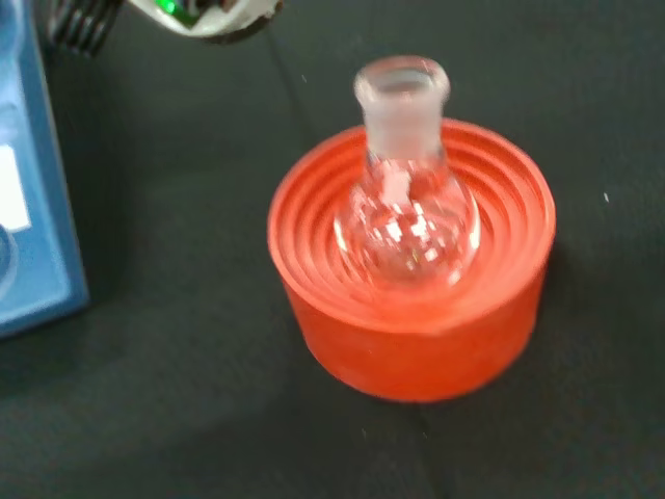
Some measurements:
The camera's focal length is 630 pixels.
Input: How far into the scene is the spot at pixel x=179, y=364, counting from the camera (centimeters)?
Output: approximately 24.6 centimeters
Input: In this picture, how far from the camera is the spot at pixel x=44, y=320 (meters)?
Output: approximately 0.253 meters
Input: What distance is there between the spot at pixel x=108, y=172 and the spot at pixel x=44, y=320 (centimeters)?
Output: approximately 9.8 centimeters
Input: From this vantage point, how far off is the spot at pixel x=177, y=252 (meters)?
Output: approximately 0.283 meters
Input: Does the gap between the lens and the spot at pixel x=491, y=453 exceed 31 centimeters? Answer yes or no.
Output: no
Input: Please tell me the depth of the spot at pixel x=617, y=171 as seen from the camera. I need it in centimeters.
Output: approximately 27.5 centimeters
